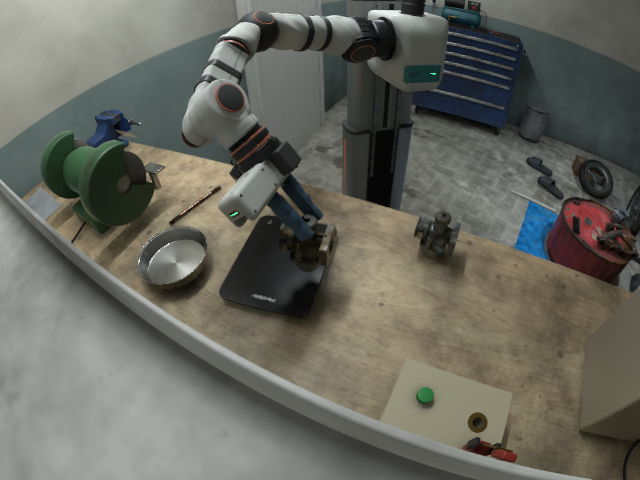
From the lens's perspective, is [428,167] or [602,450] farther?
[428,167]

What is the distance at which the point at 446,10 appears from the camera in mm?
2330

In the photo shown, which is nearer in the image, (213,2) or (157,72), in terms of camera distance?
(157,72)

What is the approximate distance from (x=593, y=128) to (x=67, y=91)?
4242mm

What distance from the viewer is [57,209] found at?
0.785m

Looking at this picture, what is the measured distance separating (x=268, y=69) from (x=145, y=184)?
5.132ft

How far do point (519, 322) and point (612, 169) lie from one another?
353.4 centimetres

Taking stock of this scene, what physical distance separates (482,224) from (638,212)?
1383 millimetres

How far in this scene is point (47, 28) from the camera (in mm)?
727

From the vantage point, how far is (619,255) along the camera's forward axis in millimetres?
1326

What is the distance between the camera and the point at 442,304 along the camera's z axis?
53.9 centimetres

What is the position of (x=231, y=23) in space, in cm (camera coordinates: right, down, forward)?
(-51.8, -126.7, 158.4)

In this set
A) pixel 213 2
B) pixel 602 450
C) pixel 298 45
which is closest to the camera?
pixel 602 450

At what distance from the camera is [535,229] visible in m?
1.896

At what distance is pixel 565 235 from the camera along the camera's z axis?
154.4 cm

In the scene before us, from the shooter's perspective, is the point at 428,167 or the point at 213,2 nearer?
the point at 213,2

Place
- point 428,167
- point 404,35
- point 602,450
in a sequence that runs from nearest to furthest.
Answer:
point 602,450
point 404,35
point 428,167

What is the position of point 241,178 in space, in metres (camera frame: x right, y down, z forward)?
(-0.102, -0.080, 0.412)

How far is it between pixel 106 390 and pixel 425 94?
3.283m

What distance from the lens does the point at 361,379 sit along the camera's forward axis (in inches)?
17.94

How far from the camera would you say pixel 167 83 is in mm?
1384

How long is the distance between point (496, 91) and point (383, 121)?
7.199 feet

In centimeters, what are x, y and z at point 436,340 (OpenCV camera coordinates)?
(18.9, 16.3, 49.2)
